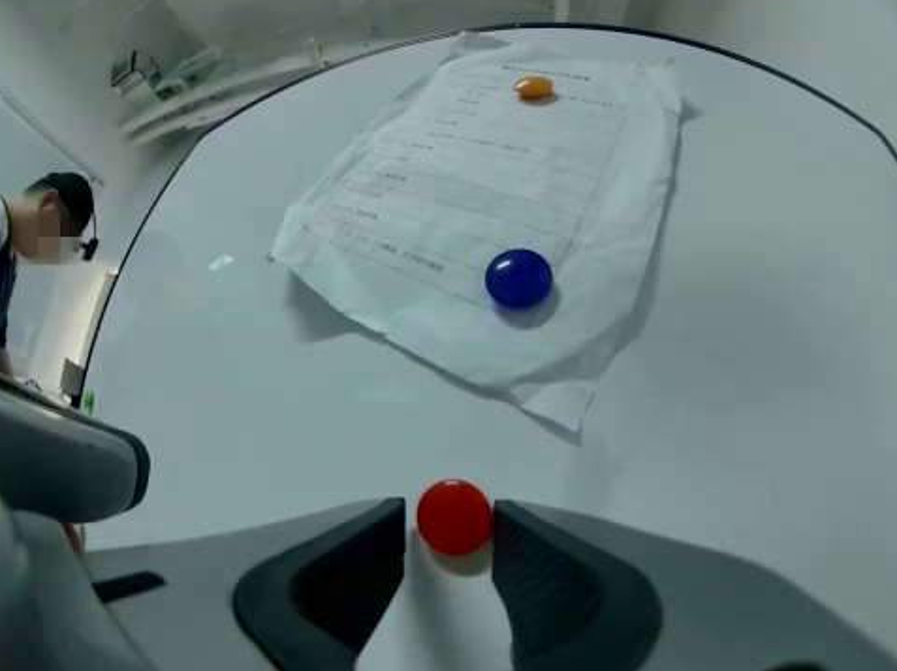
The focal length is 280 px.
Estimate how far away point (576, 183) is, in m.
0.129
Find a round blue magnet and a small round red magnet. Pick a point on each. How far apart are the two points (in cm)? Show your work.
Round blue magnet: pixel (519, 277), depth ≈ 11.5 cm
Small round red magnet: pixel (456, 517), depth ≈ 11.2 cm
Offset in the image plane ≈ 10.6 cm
Depth offset = 11.5 - 11.2 = 0.3 cm
Distance = √(offset in the image plane² + depth offset²) = √(10.6² + 0.3²) = 10.6 cm
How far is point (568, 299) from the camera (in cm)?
11.6
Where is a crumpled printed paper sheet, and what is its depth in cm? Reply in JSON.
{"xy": [463, 173], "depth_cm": 14.9}
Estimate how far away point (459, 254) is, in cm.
13.6
